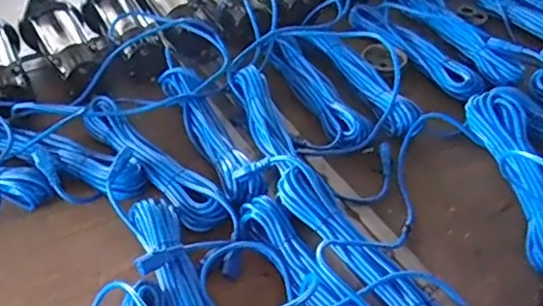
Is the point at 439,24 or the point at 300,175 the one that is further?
the point at 439,24

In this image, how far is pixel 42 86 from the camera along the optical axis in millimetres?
1217

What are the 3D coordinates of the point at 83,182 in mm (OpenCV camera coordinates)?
(-292, 46, 950)

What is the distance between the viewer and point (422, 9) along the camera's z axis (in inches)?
52.00

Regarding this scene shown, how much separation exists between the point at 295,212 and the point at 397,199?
0.188 metres

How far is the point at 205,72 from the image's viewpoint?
4.108 feet

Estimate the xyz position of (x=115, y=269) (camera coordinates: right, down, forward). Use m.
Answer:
(-0.212, 0.159, 0.830)

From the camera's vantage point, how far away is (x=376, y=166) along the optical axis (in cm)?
100.0

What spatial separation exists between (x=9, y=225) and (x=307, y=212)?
0.454 metres

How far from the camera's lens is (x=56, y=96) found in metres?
1.203

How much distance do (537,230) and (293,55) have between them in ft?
1.822

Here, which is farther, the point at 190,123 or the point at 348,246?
the point at 190,123

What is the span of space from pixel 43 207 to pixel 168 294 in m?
0.292

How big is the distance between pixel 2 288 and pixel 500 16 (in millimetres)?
1133

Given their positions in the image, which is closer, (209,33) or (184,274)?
(184,274)

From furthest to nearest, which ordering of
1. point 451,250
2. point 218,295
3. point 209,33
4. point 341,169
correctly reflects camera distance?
1. point 209,33
2. point 341,169
3. point 451,250
4. point 218,295

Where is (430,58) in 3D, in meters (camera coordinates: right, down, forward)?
(0.315, -0.186, 1.208)

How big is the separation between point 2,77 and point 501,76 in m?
0.915

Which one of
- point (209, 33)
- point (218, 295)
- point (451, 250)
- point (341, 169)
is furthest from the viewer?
point (209, 33)

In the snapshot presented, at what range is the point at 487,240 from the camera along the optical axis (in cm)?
88.4

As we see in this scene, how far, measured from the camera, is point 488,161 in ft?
3.252

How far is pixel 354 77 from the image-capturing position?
45.41 inches

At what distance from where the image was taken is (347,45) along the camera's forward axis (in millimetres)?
1213
